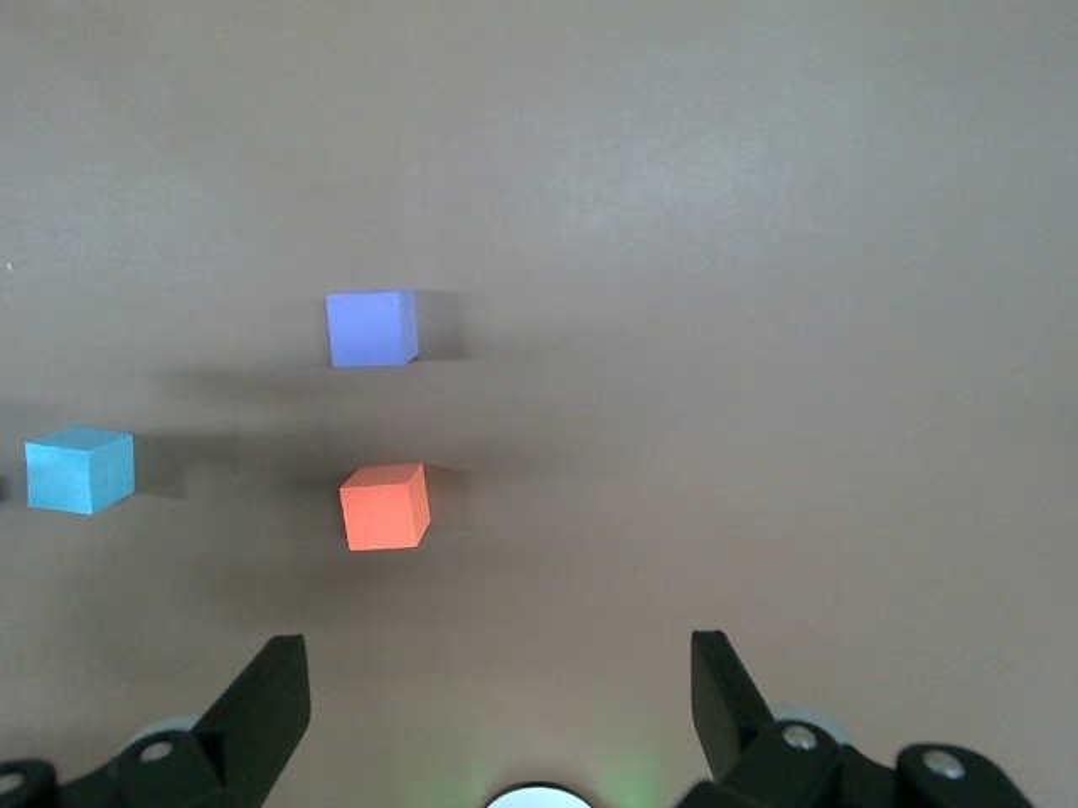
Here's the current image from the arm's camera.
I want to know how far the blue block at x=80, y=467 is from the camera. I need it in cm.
approximately 57.1 centimetres

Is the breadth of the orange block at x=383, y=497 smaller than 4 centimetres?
no

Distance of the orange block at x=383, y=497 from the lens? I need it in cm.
approximately 57.6 centimetres

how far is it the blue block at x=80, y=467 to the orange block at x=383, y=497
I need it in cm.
approximately 27.0 centimetres

